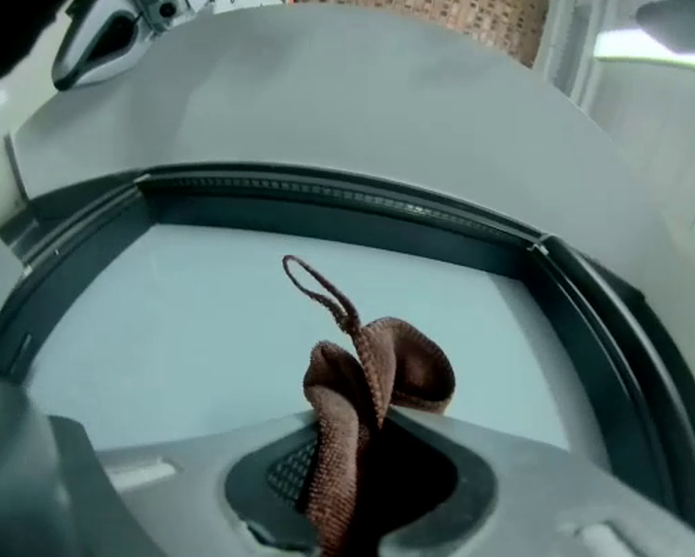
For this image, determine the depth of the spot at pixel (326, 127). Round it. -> 0.32 m
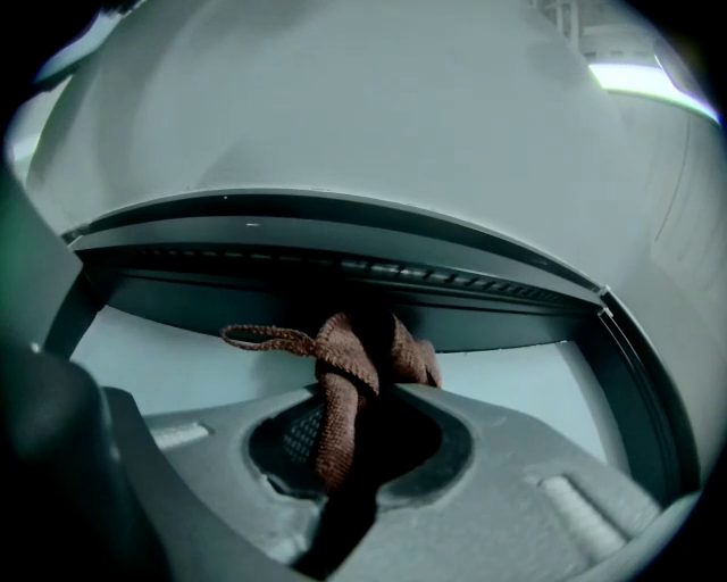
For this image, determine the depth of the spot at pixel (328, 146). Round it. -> 0.12 m
